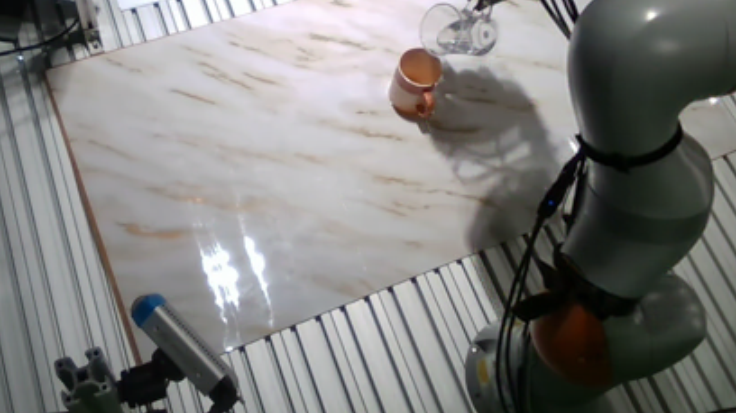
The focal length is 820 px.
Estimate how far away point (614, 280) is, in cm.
92.1
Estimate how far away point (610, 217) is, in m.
0.906
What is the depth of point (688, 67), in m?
0.780
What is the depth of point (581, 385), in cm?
98.2
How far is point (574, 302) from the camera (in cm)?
94.9
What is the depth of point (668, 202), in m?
0.866
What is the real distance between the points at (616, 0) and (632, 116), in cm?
11.5
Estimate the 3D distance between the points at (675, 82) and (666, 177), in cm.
11.5
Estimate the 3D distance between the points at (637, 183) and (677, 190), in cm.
4.1
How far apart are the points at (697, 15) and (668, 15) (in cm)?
2.8
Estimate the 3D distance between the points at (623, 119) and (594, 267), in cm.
20.2
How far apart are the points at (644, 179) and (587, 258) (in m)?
0.130
